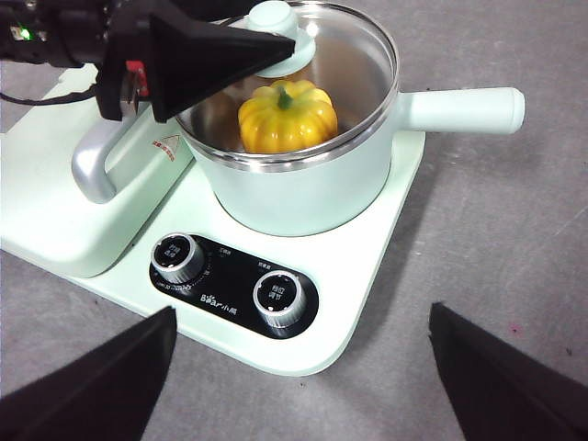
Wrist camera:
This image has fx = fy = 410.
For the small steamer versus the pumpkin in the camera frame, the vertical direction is down.
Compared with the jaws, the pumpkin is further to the left in the image.
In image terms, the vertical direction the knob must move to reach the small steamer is down.
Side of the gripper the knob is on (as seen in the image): left
